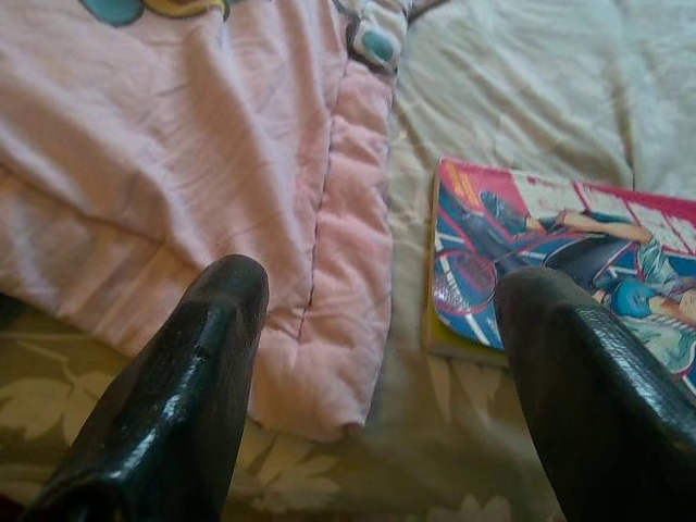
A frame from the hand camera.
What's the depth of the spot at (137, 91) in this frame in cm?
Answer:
approx. 26.2 cm
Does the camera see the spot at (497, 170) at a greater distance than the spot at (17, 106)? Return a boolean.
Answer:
true
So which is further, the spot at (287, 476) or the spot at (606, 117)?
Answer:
the spot at (606, 117)
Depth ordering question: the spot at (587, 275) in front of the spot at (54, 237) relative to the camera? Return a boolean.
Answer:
false
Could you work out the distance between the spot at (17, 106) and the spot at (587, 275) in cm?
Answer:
approx. 33.2 cm
